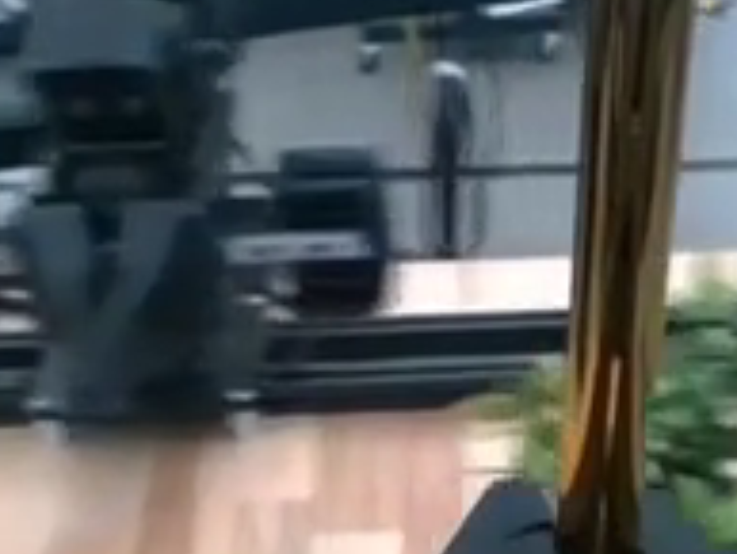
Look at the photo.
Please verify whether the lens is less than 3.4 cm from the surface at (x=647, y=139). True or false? False.
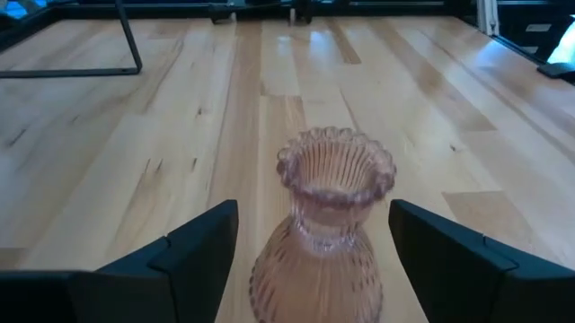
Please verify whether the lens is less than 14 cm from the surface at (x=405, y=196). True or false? False.
